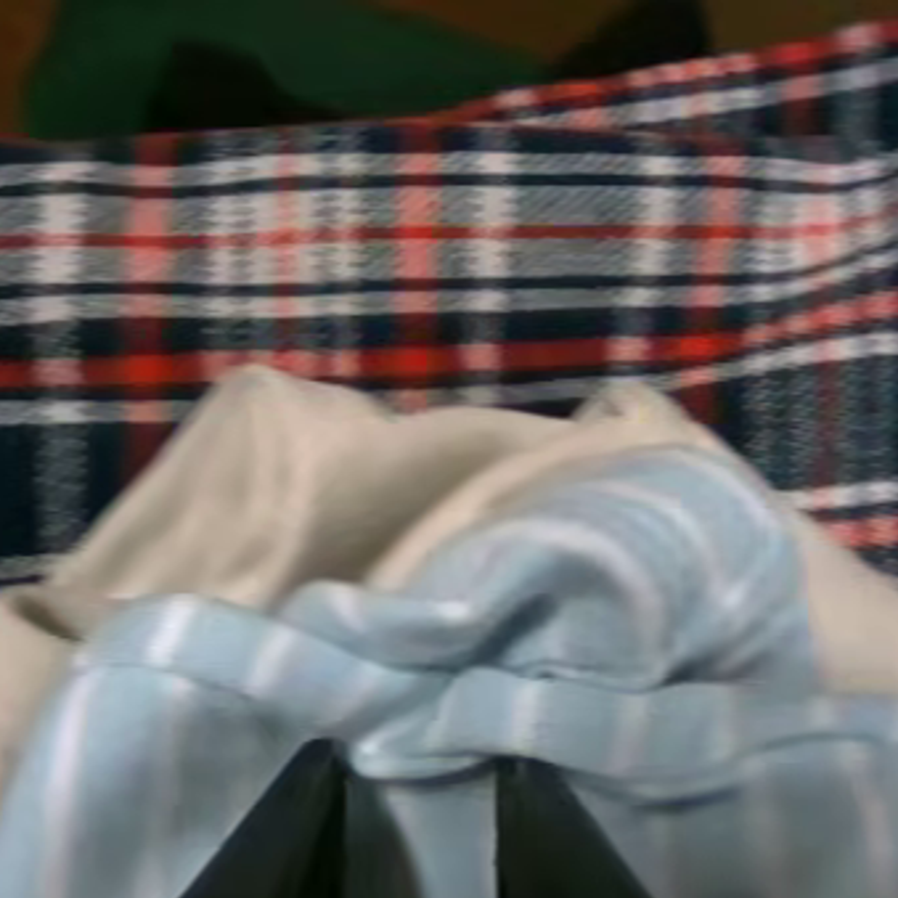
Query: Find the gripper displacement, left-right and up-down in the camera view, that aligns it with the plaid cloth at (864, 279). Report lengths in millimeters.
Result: right 71; up 40
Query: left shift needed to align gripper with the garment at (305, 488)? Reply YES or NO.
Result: YES.
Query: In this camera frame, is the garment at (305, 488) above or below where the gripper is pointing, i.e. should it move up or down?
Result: up
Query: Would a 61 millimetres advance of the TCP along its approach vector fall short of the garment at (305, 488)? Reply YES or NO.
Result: NO.
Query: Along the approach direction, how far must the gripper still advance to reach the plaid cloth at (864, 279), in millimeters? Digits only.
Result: 68
